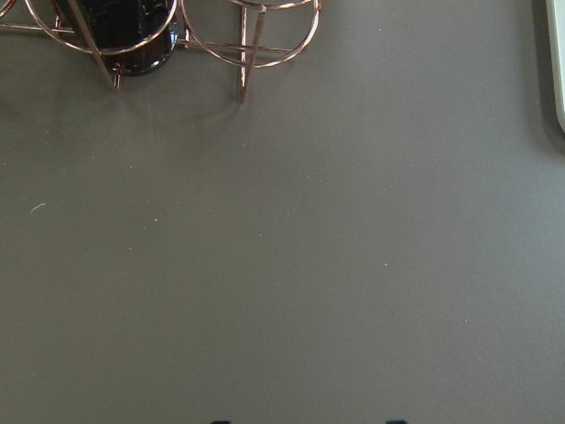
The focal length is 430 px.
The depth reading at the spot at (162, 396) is 11 in.
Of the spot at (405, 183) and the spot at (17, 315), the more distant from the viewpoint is the spot at (405, 183).
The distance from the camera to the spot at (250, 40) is 13 in.
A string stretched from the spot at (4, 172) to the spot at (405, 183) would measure 11 in.
